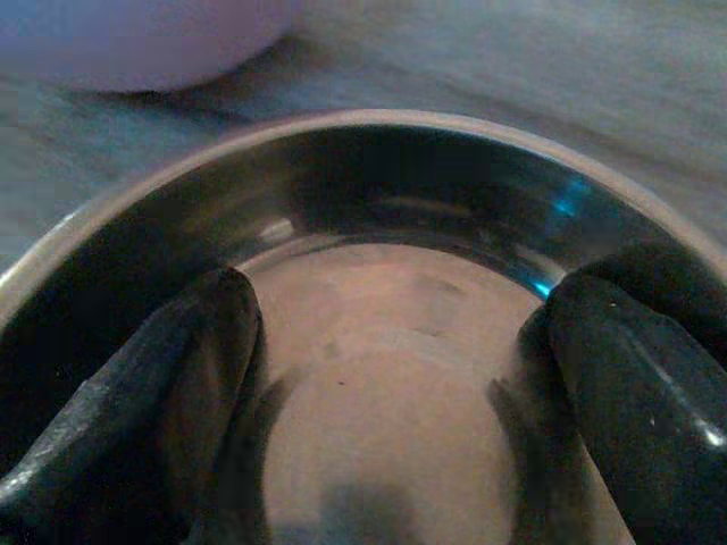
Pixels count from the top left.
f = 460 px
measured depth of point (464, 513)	3.4 inches
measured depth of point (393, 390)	3.8 inches
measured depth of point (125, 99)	5.7 inches
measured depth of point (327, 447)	3.6 inches
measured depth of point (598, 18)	7.1 inches
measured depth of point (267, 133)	3.8 inches
